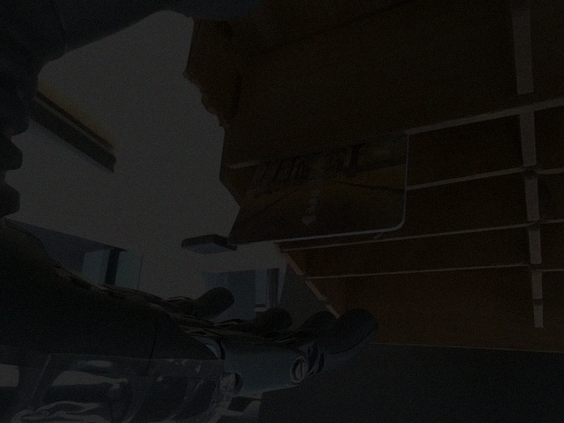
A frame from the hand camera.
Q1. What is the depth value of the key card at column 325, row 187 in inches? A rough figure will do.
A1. 5 in

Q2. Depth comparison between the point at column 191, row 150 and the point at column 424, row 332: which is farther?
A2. the point at column 191, row 150

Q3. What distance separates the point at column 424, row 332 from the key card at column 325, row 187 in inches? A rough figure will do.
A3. 5 in

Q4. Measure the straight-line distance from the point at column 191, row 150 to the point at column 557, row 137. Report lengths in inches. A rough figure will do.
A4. 10 in

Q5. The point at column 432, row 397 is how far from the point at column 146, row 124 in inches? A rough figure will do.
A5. 12 in

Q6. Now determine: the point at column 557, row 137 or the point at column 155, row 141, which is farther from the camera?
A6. the point at column 155, row 141

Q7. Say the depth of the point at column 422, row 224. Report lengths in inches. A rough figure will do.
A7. 6 in

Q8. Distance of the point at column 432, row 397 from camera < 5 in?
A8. no

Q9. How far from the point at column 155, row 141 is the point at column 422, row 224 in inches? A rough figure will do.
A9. 9 in

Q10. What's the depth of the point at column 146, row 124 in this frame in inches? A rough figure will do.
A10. 11 in

